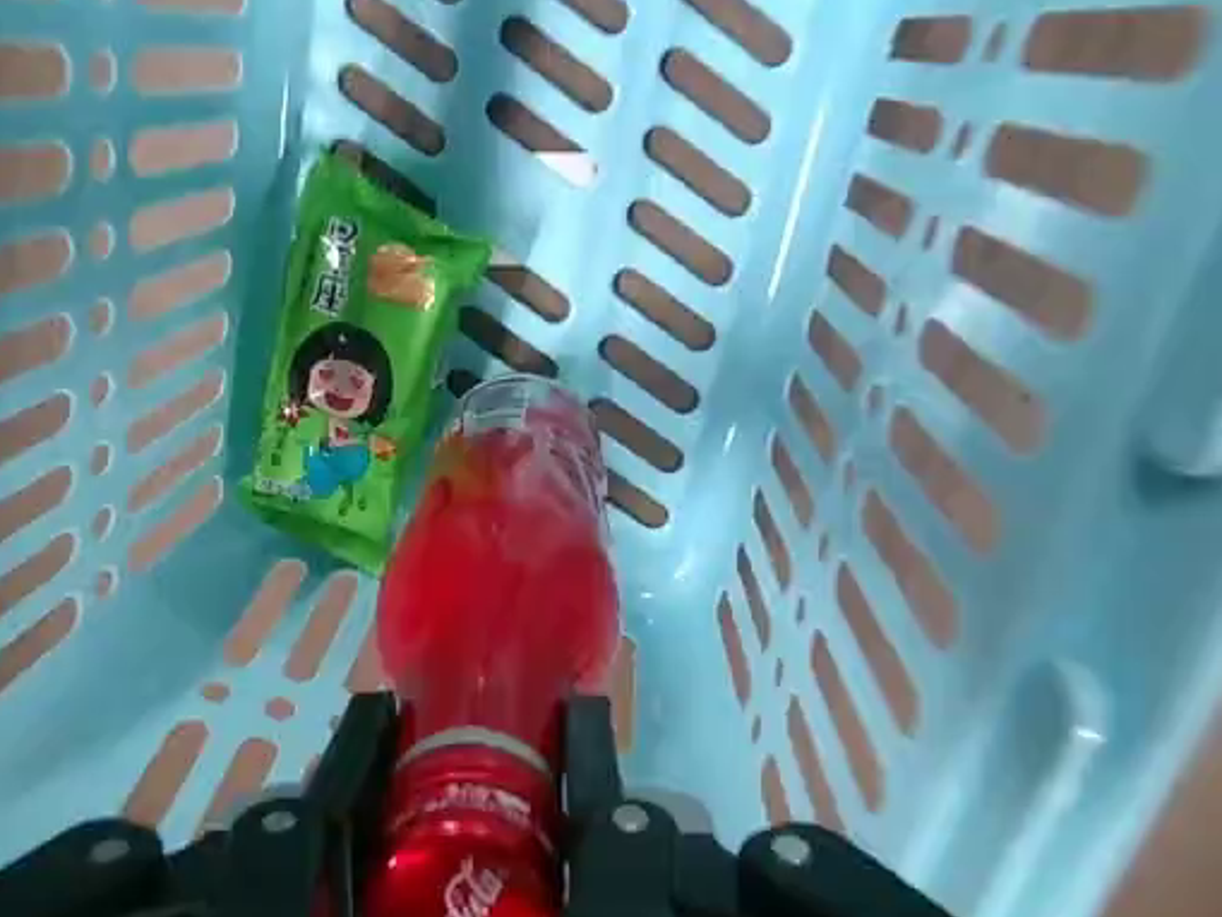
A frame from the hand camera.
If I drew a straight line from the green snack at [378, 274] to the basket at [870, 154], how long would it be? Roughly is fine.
14 centimetres
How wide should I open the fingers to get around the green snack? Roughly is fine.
5 centimetres
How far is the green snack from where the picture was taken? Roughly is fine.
27 centimetres
